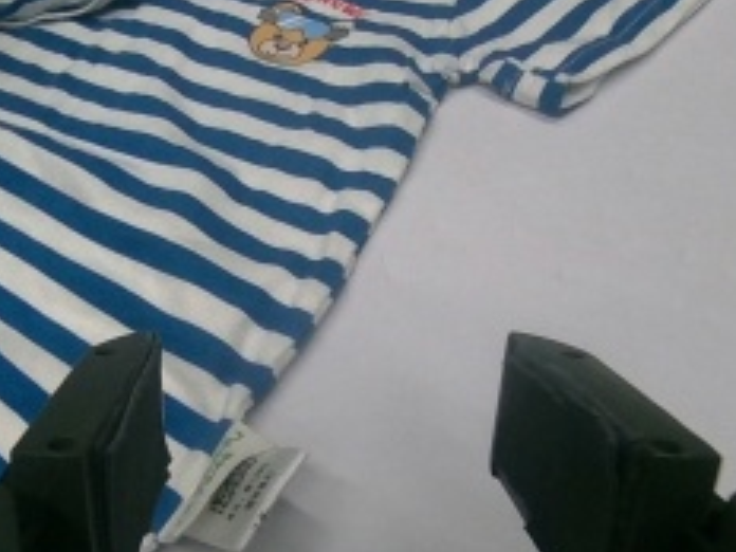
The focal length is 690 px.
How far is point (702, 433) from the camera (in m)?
0.144
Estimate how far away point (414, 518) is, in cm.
14.3
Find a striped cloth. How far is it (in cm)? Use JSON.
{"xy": [1, 185], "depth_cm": 22.4}
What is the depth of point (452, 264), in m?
0.182
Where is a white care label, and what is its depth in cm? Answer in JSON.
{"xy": [255, 467], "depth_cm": 14.1}
